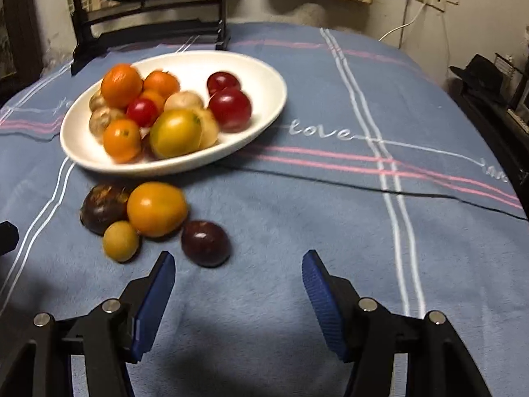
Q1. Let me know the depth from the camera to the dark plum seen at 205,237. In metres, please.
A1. 0.147 m

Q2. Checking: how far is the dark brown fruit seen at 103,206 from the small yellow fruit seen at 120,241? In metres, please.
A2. 0.033 m

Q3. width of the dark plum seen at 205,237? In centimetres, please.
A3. 3.1 cm

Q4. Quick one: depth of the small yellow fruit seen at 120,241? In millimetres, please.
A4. 149 mm

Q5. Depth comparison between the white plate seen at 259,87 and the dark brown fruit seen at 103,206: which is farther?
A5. the white plate

